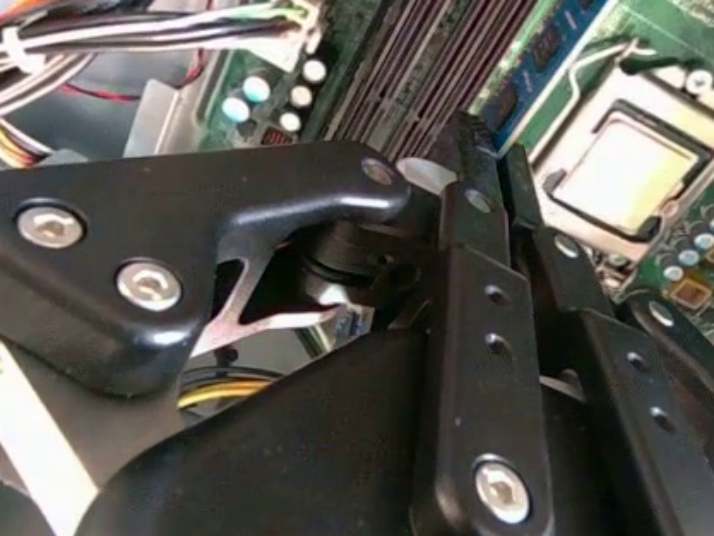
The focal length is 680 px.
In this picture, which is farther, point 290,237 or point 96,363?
point 290,237

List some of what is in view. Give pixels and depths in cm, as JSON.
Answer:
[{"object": "blue-edged stick", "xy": [583, 14], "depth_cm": 14.6}]

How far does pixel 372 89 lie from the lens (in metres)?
0.19

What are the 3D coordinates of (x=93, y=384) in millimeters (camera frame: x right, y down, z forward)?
(-28, 12, 76)

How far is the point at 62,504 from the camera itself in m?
0.07

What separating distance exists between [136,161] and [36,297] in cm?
2.7

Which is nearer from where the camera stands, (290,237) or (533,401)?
(533,401)

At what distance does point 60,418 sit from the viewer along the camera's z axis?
0.238 feet

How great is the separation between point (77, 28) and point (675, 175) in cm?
16.0

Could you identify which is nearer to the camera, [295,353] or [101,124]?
[101,124]

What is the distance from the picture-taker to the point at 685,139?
185 millimetres

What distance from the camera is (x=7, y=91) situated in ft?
0.51

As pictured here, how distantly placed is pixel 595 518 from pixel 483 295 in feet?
0.10

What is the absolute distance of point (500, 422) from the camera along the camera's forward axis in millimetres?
74

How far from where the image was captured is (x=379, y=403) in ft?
0.26

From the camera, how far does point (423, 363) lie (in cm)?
8.8

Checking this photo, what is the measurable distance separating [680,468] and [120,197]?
0.07 m

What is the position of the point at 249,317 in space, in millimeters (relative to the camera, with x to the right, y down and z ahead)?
(-16, 8, 109)
